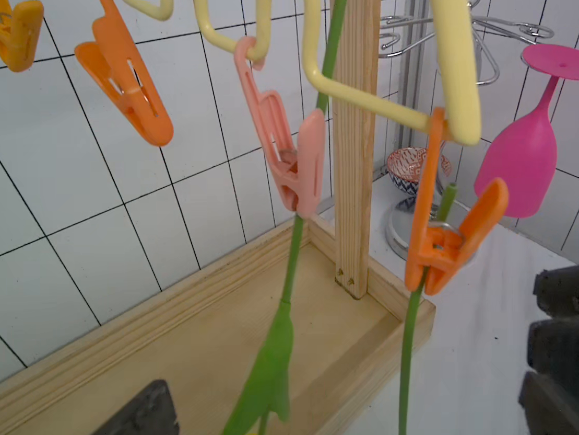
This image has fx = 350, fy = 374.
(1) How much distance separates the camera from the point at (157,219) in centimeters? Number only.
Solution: 47.6
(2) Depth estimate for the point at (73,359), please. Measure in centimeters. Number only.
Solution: 38.7
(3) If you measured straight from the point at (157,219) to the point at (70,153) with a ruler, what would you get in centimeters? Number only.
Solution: 12.5
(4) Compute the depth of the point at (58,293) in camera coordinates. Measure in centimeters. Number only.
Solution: 43.3
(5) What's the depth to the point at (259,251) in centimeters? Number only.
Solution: 49.0
